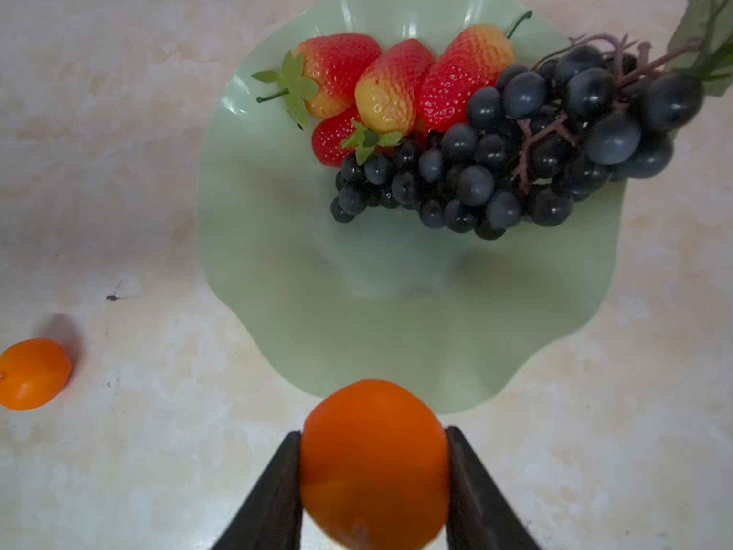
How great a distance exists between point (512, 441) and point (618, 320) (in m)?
0.096

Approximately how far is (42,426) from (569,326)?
347mm

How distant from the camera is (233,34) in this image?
10.70 inches

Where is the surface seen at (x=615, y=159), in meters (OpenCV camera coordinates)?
(0.094, -0.041, 0.118)

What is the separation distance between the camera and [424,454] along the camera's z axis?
8.0 cm

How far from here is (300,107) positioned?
18.6 cm

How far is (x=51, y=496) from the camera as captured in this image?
232 mm

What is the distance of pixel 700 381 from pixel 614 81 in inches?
6.96

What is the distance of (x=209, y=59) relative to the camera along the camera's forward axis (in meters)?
0.271

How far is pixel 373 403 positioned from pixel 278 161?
175mm

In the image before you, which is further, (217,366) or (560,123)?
(217,366)

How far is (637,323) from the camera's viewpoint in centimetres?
19.6

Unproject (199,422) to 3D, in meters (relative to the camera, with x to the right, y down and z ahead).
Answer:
(-0.113, 0.093, 0.225)

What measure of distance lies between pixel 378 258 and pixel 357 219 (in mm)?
30

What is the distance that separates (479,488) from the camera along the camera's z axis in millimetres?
70

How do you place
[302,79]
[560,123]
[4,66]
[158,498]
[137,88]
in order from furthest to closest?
1. [4,66]
2. [137,88]
3. [158,498]
4. [302,79]
5. [560,123]

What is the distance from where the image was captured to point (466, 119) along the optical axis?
0.169m

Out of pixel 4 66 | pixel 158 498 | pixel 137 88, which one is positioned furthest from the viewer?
pixel 4 66

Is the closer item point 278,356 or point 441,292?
point 278,356

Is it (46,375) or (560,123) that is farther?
(46,375)

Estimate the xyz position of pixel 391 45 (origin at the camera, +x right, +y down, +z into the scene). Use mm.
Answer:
(16, -138, 201)

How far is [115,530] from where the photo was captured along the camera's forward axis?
22.2cm

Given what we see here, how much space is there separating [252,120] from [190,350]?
6.08 inches
